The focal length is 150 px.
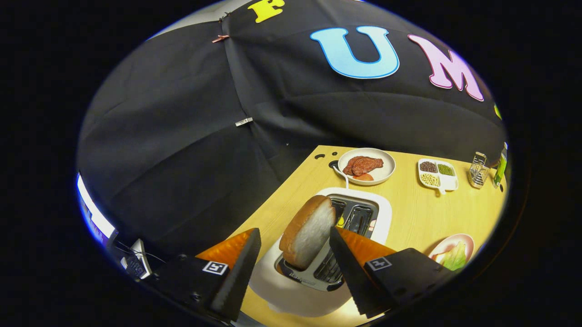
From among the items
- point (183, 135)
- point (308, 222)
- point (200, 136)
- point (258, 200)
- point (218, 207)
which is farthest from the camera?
point (258, 200)

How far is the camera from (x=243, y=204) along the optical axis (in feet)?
2.66

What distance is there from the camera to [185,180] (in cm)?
54.7

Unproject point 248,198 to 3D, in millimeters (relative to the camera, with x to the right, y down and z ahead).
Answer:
(-274, 195, 838)

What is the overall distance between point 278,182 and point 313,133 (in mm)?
457

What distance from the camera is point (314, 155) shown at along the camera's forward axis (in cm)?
72.7

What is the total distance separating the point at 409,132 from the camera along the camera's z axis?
0.47 m

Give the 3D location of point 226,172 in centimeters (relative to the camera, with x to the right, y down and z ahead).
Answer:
(-35.6, 1.9, 71.2)

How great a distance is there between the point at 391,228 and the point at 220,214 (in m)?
0.77

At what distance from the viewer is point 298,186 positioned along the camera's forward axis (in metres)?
0.54

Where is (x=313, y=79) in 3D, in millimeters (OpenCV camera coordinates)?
(78, -454, 536)

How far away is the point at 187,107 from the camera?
1.587 feet

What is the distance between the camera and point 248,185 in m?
0.82

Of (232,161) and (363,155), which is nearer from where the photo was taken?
(363,155)

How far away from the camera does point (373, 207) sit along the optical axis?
17.4cm

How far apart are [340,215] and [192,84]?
0.81 m

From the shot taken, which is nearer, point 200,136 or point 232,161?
point 200,136

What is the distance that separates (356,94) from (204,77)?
0.72m

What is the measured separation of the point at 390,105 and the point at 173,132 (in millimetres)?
909

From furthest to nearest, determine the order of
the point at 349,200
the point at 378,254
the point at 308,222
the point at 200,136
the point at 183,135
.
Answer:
the point at 200,136 > the point at 183,135 > the point at 349,200 > the point at 308,222 > the point at 378,254

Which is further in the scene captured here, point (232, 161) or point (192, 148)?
point (232, 161)

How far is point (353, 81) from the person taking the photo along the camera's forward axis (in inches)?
18.11

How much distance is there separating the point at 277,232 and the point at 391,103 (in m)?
0.66
